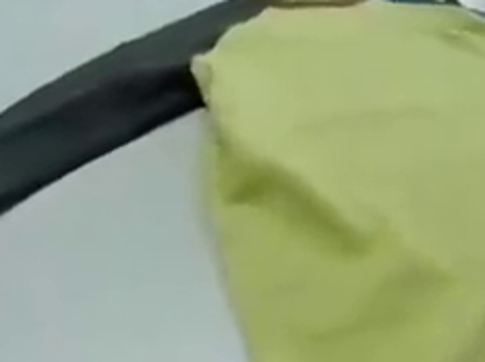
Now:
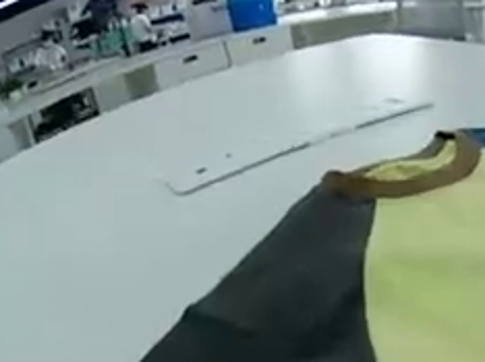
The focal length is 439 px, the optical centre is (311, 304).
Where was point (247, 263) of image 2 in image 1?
[169, 27]
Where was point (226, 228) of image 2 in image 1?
[171, 12]
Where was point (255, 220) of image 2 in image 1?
[191, 10]
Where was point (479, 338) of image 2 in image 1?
[266, 66]
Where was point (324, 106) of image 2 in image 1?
out of view
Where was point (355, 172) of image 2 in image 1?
out of view
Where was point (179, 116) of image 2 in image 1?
out of view
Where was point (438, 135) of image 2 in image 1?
out of view
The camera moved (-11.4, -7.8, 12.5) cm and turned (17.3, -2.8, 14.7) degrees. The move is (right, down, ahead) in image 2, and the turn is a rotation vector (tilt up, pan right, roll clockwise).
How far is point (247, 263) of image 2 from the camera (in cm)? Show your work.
Same point in image 1: (169, 27)
Lens distortion: too large to triangulate
Estimated depth ≈ 24.0 cm
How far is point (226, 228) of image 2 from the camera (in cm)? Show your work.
Same point in image 1: (171, 12)
Lens distortion: too large to triangulate
Estimated depth ≈ 28.1 cm
